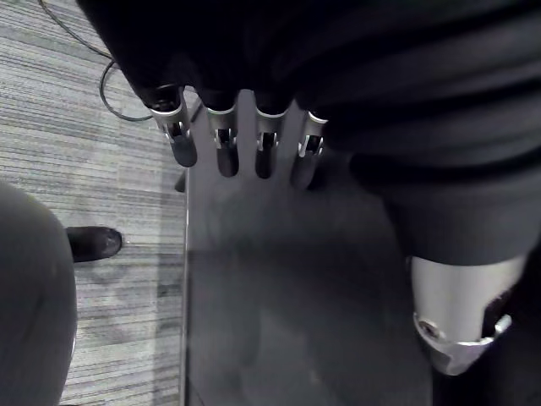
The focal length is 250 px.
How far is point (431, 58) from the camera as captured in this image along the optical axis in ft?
0.12

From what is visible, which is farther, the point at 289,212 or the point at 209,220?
the point at 209,220

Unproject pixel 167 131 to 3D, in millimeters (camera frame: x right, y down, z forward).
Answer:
(-53, -38, 123)

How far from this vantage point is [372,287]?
0.299 ft

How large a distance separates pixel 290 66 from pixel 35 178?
25.34 inches

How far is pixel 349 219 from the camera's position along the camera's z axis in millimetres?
100

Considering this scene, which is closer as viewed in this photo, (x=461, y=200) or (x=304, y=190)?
(x=461, y=200)

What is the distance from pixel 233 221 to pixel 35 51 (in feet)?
2.12

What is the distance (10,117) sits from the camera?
47.8cm

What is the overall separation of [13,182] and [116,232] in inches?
7.72

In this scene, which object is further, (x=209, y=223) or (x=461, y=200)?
(x=209, y=223)

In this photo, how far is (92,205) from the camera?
0.53m

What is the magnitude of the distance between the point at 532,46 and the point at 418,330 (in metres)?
0.08

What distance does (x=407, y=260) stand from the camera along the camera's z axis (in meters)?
0.08

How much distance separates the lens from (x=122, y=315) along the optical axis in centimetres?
53.5

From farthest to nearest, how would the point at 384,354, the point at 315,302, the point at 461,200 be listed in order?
the point at 315,302 > the point at 384,354 > the point at 461,200

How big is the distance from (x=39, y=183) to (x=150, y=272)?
275mm

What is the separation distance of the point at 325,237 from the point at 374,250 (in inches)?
1.01

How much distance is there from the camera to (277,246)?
14.7cm

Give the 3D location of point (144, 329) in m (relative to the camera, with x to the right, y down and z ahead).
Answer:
(-0.289, 0.264, 0.554)

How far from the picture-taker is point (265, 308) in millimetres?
156

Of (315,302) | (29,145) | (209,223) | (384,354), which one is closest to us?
(384,354)

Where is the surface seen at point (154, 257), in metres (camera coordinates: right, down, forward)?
(-0.280, 0.110, 0.580)
